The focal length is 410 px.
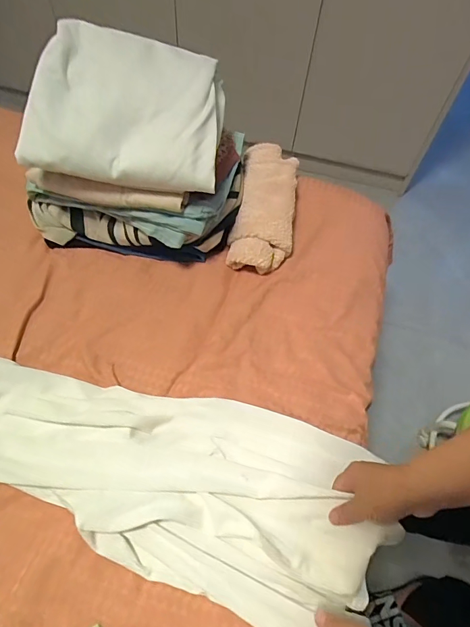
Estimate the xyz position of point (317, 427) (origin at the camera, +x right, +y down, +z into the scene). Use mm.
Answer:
(114, 156, 560)

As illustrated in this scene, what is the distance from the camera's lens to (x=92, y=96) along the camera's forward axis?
0.546 metres

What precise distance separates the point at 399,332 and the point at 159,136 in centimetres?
98.5

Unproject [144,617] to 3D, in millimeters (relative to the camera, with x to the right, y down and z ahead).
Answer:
(-98, 327, 439)

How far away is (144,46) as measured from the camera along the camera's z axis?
1.929 ft

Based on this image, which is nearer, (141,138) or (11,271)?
(141,138)

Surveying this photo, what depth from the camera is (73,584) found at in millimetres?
448

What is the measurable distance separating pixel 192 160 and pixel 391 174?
4.061 ft

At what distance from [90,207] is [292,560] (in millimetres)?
562

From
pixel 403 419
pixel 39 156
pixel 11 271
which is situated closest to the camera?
pixel 39 156

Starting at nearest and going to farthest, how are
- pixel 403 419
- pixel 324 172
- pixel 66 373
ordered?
pixel 66 373, pixel 403 419, pixel 324 172

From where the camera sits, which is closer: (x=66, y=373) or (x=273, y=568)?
(x=273, y=568)

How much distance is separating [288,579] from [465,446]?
10.14 inches

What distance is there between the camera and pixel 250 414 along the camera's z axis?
55.1cm

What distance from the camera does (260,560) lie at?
0.470 metres

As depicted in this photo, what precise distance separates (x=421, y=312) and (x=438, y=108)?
2.101ft

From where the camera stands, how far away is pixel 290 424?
1.815ft

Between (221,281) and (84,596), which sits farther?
(221,281)

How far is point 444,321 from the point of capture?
141.1 centimetres

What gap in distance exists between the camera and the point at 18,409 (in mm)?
532

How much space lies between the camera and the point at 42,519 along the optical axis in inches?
19.19

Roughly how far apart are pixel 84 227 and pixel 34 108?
0.650ft

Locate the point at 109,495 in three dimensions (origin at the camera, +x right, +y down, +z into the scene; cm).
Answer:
(-14.7, 21.2, 47.4)
